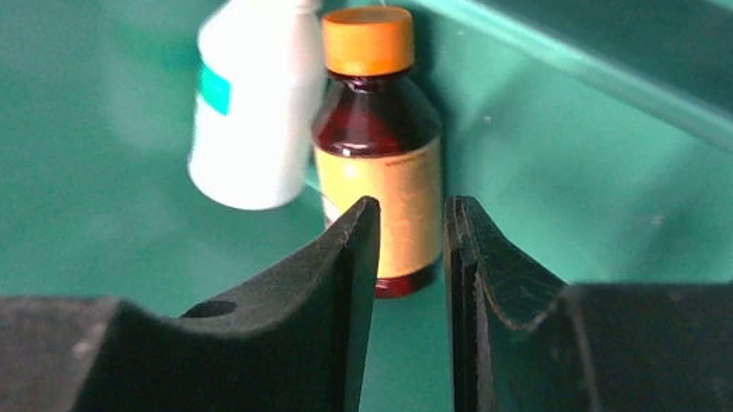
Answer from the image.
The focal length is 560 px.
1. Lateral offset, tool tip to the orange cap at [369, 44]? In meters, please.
left by 0.013 m
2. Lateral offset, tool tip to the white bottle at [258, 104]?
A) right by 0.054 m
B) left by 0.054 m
B
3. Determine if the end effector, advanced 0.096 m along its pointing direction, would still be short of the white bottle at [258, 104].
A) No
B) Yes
A
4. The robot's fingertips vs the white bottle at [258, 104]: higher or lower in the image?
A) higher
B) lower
B
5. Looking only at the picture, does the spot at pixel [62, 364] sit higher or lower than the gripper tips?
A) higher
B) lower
B
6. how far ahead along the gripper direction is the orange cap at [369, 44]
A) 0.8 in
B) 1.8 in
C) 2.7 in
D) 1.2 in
B
